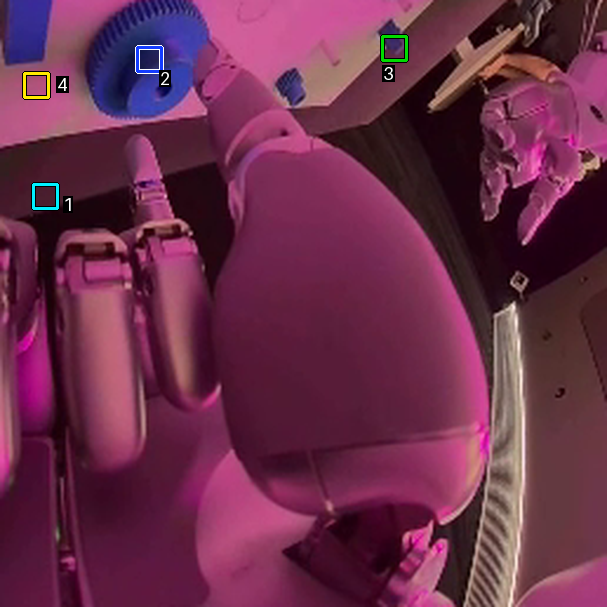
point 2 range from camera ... 97 mm
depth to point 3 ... 258 mm
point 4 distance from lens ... 83 mm
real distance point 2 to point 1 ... 130 mm
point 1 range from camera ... 159 mm
